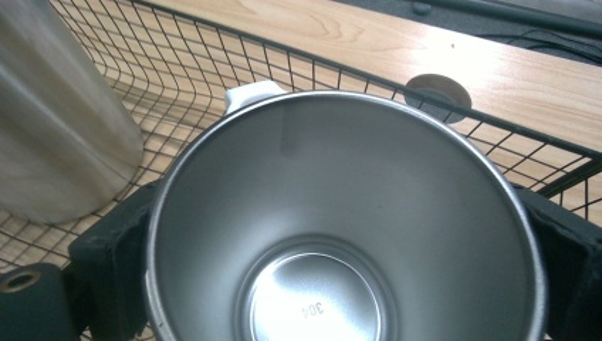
> How far into the scene is the steel cup located at (344, 220), counting from the camera?
a: 0.174 m
b: 0.106 m
c: 0.064 m
b: 0.106 m
> Distance from the tall steel tumbler located at (57, 114) to the spot at (341, 154)?
a: 0.130 m
b: 0.027 m
c: 0.077 m
d: 0.046 m
a: 0.130 m
> the depth at the spot at (267, 259)?
a: 0.058 m
b: 0.109 m
c: 0.206 m
d: 0.388 m
b: 0.109 m
> What distance is the tall steel tumbler located at (57, 114) from the camera at?
a: 0.068 m
b: 0.136 m
c: 0.273 m
d: 0.546 m
b: 0.136 m
> Estimate the distance between the camera and the spot at (341, 154).
a: 0.198 m
b: 0.093 m
c: 0.043 m
d: 0.424 m
b: 0.093 m
> Estimate the distance between the camera and the spot at (171, 58).
a: 0.253 m
b: 0.550 m
a: 0.253 m
